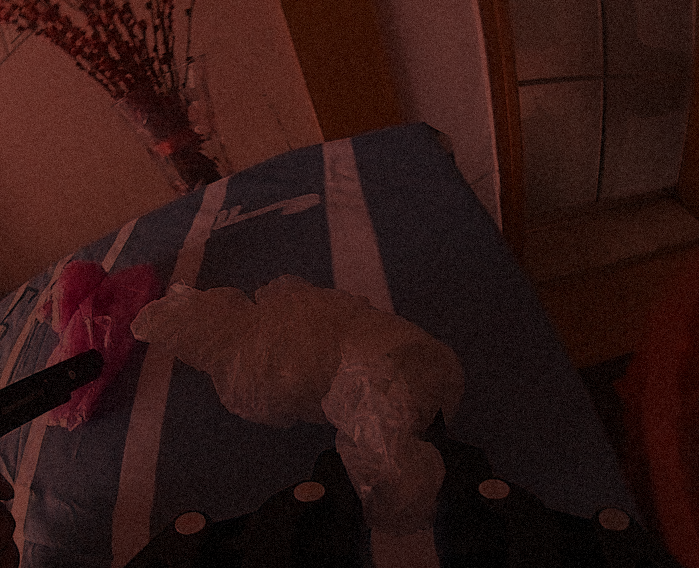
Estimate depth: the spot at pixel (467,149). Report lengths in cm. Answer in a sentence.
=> Relative to the camera, the spot at pixel (467,149) sits at a depth of 80.0 centimeters.
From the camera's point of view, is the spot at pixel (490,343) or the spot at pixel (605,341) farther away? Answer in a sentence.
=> Of the pair the spot at pixel (605,341) and the spot at pixel (490,343), the one farther out is the spot at pixel (605,341).
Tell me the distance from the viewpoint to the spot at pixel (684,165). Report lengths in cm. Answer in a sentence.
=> The spot at pixel (684,165) is at a depth of 106.6 centimeters.
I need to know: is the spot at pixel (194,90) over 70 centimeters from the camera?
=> No.
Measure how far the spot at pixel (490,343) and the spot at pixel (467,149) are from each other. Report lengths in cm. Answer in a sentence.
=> A string stretched from the spot at pixel (490,343) to the spot at pixel (467,149) would measure 74.3 centimeters.
